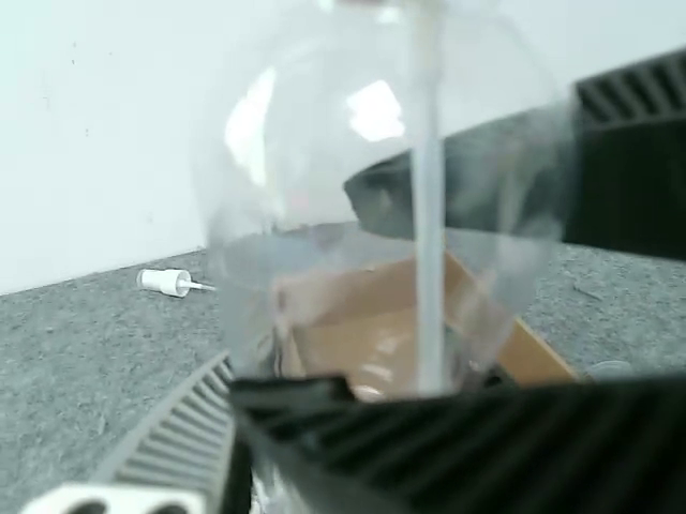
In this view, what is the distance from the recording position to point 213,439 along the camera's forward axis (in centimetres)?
8.3

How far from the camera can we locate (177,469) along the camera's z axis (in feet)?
0.25

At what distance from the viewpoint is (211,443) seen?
8.2 centimetres

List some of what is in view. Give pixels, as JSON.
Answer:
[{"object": "white wall", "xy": [86, 127]}]

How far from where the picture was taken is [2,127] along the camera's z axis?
462 millimetres

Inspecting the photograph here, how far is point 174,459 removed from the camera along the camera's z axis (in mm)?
79
